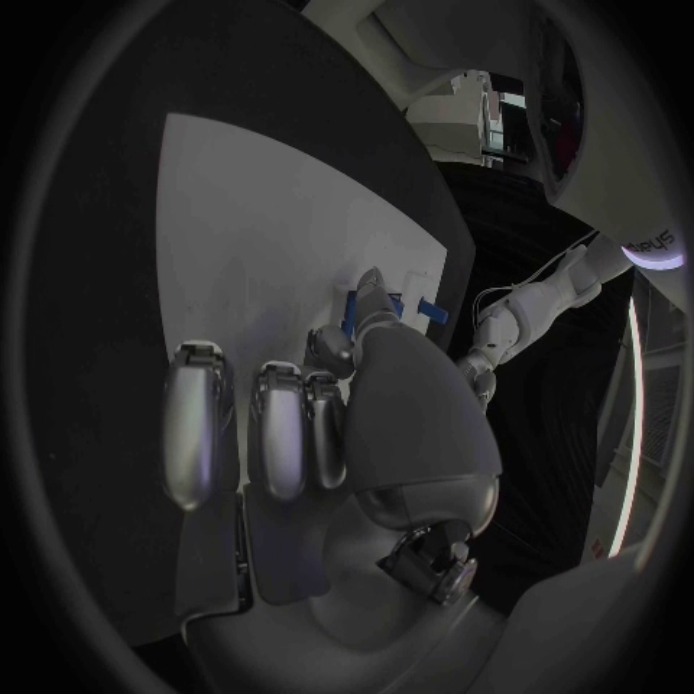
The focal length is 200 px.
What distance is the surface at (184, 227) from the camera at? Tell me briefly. Somewhere near 2.5 in.
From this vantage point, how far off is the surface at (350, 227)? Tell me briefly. 5.4 in or so.
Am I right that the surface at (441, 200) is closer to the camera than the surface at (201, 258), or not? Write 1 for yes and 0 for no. 0
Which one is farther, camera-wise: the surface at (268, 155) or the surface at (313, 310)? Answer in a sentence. I'd go with the surface at (313, 310).
